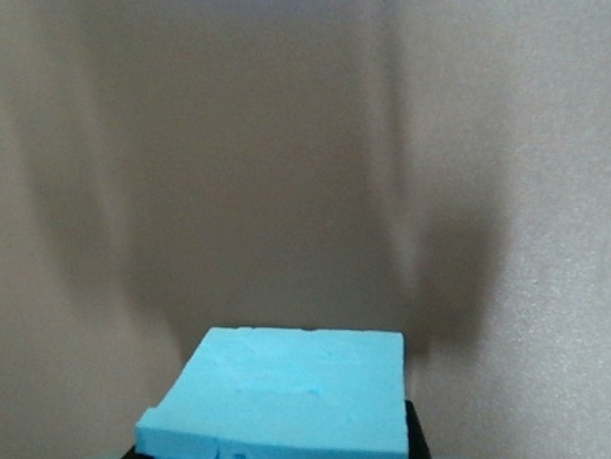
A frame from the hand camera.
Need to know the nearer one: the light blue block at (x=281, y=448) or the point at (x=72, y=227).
the light blue block at (x=281, y=448)

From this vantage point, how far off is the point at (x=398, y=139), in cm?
14 cm

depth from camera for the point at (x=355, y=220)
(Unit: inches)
6 in

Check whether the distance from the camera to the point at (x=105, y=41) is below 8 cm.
no

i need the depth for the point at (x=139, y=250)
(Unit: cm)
17 cm

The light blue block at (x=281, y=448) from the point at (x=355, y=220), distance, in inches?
3 in

